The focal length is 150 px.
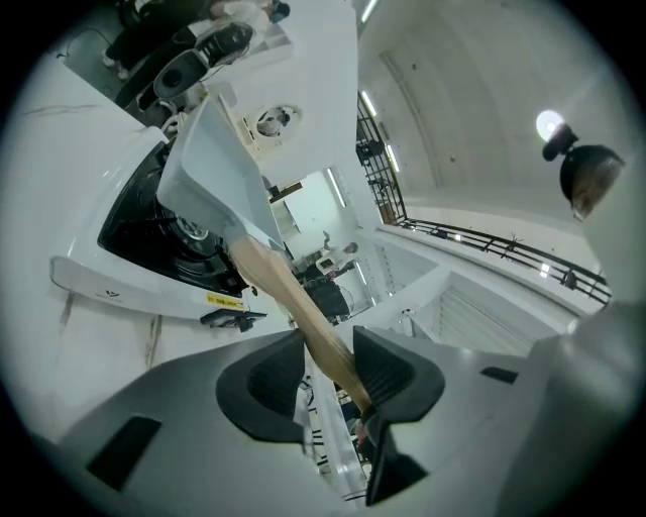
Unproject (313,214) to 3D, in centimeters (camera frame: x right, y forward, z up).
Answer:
(-36.3, 449.8, 127.1)

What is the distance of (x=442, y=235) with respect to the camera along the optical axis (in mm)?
2923

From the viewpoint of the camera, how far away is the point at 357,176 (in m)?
3.506

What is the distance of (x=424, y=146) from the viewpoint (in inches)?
165.56

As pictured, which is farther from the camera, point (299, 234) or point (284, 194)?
point (299, 234)

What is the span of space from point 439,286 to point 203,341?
7.122 feet

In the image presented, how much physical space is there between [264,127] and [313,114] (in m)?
0.660

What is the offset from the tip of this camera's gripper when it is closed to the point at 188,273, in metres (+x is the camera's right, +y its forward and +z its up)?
(-0.179, 0.043, 0.033)

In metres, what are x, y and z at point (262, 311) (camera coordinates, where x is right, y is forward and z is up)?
(-0.129, 0.292, -0.113)

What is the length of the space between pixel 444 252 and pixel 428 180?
4723mm

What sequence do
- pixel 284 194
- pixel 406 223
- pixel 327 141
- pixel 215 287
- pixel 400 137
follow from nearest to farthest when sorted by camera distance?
pixel 215 287 < pixel 327 141 < pixel 284 194 < pixel 406 223 < pixel 400 137

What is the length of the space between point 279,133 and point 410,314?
8.859 feet

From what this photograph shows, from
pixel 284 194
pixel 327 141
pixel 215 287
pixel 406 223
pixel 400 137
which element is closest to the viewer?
pixel 215 287

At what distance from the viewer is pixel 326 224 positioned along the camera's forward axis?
471.3cm

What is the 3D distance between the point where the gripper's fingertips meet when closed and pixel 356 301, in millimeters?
7074

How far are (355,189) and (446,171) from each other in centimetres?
350.2

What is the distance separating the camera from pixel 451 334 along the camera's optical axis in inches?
92.12

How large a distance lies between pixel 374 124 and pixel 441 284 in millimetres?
4110

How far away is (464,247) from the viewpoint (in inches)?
65.54

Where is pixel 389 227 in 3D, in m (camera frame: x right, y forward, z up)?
(1.533, 3.489, 0.699)

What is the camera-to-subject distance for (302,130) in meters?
1.647

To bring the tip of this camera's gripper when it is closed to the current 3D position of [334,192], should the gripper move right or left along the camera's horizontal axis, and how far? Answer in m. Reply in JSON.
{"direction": "right", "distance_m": 0.270}

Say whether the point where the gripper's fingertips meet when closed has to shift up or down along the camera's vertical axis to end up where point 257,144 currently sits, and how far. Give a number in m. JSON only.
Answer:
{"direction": "up", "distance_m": 1.459}

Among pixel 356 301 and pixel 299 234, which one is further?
pixel 356 301

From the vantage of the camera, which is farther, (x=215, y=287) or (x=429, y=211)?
(x=429, y=211)

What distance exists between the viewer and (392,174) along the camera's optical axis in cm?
372.3

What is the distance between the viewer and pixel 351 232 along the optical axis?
5044 millimetres
